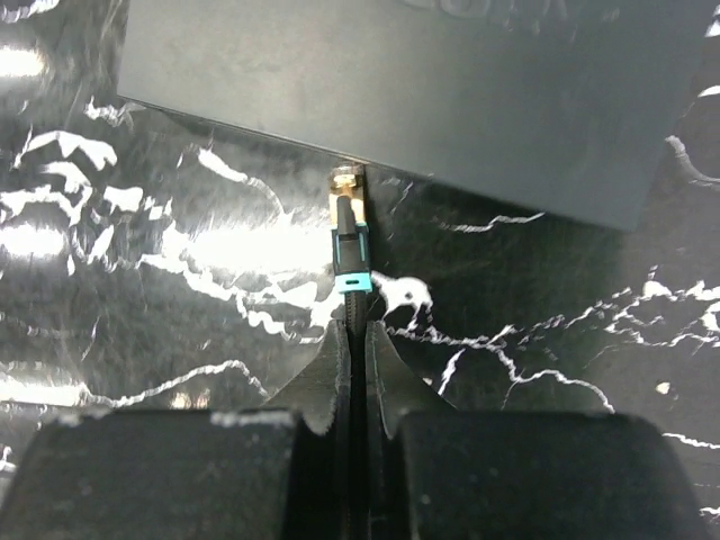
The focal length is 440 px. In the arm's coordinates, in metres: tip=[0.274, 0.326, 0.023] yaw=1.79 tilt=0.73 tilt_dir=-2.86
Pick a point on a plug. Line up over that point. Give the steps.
Plug: at (349, 242)
Where the gripper would land: (361, 321)
Error right in the image ≈ -0.002 m
Error up in the image ≈ 0.030 m
Image right, in the arm's axes = (cos(yaw), sin(yaw)) = (cos(1.79), sin(1.79)) = (-0.217, 0.976)
Image up, in the arm's axes = (-sin(yaw), cos(yaw)) = (-0.976, -0.217)
Move = error right × image right + error up × image up = -0.002 × (-0.217, 0.976) + 0.030 × (-0.976, -0.217) = (-0.029, -0.008) m
Target = tip + move = (0.274, 0.326) + (-0.029, -0.008) = (0.245, 0.318) m
Distance to move = √((-0.029)² + (-0.008)²) = 0.030 m
Lined up before the move (within 0.02 m)? 0.030 ≥ 0.02, so no
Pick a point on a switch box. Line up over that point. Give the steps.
Switch box: at (416, 90)
Where the gripper would land: (361, 321)
Error right in the image ≈ 0.018 m
Error up in the image ≈ 0.074 m
Image right, in the arm's axes = (cos(yaw), sin(yaw)) = (cos(1.79), sin(1.79)) = (-0.217, 0.976)
Image up, in the arm's axes = (-sin(yaw), cos(yaw)) = (-0.976, -0.217)
Move = error right × image right + error up × image up = 0.018 × (-0.217, 0.976) + 0.074 × (-0.976, -0.217) = (-0.076, 0.002) m
Target = tip + move = (0.274, 0.326) + (-0.076, 0.002) = (0.198, 0.328) m
Distance to move = √((-0.076)² + 0.002²) = 0.076 m
Lined up before the move (within 0.02 m)? 0.076 ≥ 0.02, so no
